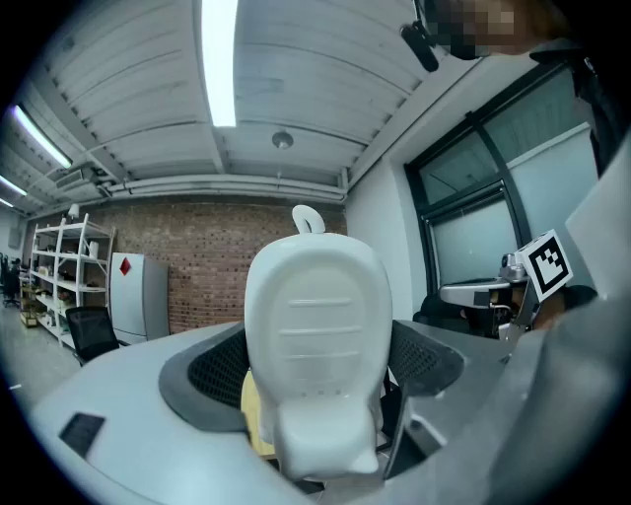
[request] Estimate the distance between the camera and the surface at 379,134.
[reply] 1.40 m, roughly.
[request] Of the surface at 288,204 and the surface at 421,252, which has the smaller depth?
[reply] the surface at 421,252
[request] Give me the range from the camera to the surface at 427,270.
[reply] Around 1.28 m.
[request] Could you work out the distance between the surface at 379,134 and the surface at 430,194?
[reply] That's roughly 0.93 m.
